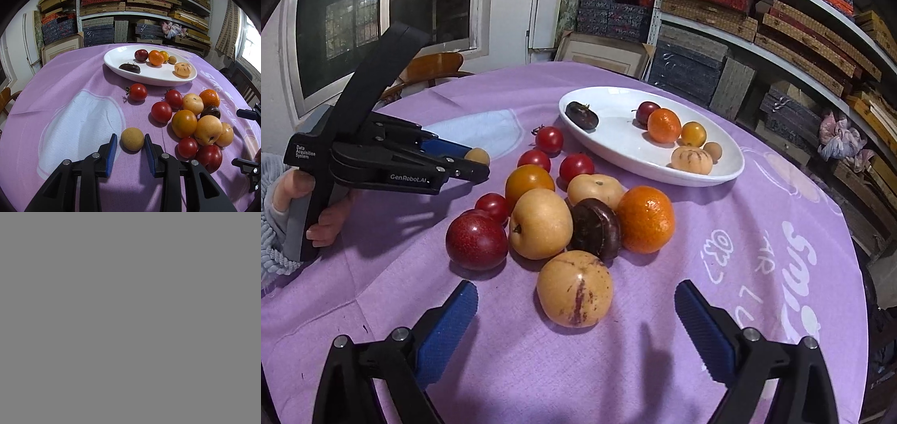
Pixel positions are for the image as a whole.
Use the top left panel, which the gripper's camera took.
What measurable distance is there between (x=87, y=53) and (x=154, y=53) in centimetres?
32.0

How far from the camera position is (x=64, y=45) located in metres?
0.824

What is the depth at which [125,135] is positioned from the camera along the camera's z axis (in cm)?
11.4

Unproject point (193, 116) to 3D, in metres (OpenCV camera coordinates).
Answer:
(0.086, 0.007, 0.117)

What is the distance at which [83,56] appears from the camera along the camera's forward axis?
349 mm

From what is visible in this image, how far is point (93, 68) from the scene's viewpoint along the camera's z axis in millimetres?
255

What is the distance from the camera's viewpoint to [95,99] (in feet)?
0.576

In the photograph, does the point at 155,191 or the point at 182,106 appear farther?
the point at 182,106

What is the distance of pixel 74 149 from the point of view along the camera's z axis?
11.5cm

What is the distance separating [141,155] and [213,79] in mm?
392

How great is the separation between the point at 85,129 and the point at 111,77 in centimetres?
14.0

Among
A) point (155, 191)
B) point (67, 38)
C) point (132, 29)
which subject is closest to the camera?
point (155, 191)

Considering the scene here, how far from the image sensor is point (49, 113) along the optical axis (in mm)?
151

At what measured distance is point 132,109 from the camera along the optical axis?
16.6cm

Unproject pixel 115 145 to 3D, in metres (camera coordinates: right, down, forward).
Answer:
(-0.018, 0.040, 0.112)

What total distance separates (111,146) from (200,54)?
5.870 feet

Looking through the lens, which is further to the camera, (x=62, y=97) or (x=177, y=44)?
(x=177, y=44)
